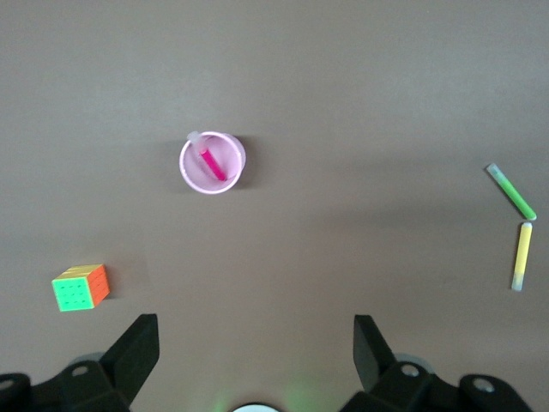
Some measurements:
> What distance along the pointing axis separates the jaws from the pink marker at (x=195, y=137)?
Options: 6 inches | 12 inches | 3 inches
12 inches
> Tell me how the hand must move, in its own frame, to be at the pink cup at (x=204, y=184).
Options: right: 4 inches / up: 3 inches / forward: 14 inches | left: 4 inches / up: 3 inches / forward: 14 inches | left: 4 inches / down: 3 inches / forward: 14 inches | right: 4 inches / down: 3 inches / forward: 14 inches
left: 4 inches / up: 3 inches / forward: 14 inches
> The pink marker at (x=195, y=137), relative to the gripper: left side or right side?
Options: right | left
left
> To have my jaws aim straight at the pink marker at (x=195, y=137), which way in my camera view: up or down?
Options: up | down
up
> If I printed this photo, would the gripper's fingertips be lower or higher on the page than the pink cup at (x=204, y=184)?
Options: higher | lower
lower
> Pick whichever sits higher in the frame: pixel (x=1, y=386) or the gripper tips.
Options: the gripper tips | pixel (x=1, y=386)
the gripper tips
